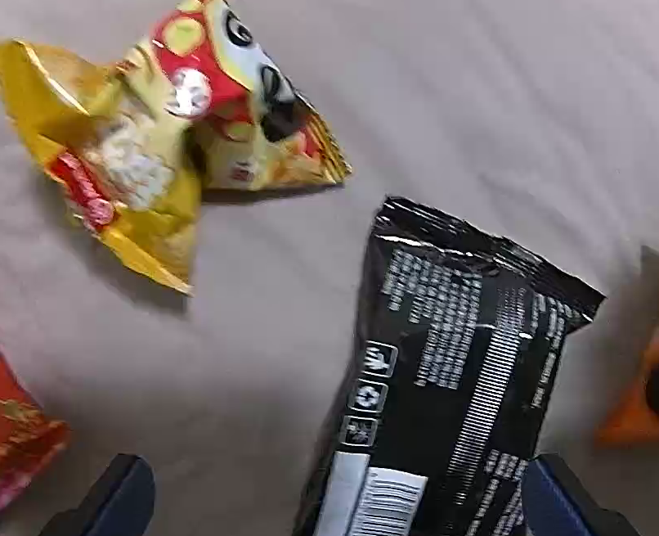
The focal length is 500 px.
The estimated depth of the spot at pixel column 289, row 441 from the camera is 5.8 inches.
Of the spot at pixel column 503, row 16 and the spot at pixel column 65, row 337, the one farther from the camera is the spot at pixel column 503, row 16.
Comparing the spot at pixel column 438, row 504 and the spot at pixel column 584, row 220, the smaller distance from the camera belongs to the spot at pixel column 438, row 504.
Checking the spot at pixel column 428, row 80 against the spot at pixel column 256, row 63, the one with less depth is the spot at pixel column 256, row 63.
